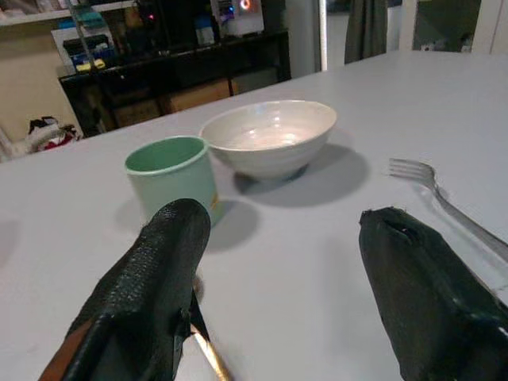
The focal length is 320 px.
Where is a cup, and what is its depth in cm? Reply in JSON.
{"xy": [170, 170], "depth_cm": 25.5}
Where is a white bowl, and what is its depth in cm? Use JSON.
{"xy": [267, 139], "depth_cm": 42.5}
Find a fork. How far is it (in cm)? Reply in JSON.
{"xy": [421, 172], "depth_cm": 35.0}
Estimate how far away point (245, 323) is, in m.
0.221
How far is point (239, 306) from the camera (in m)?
0.233
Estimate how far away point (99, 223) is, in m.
0.354
